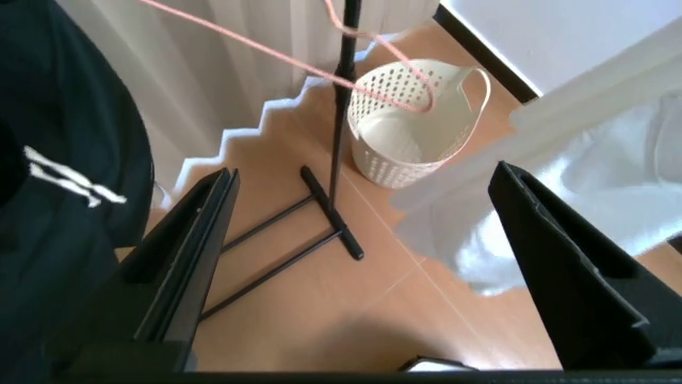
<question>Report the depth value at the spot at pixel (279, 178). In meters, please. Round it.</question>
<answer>1.35</answer>
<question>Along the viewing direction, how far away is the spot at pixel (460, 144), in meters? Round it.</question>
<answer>1.10</answer>
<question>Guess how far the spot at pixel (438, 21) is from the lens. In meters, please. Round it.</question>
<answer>1.62</answer>
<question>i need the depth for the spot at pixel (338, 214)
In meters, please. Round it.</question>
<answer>1.29</answer>
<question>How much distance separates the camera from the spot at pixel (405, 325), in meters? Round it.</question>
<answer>1.18</answer>
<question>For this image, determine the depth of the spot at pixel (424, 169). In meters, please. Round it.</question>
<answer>1.11</answer>
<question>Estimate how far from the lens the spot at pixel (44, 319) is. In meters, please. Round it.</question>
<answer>0.42</answer>
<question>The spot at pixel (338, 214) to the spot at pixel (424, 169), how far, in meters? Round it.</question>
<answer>0.36</answer>
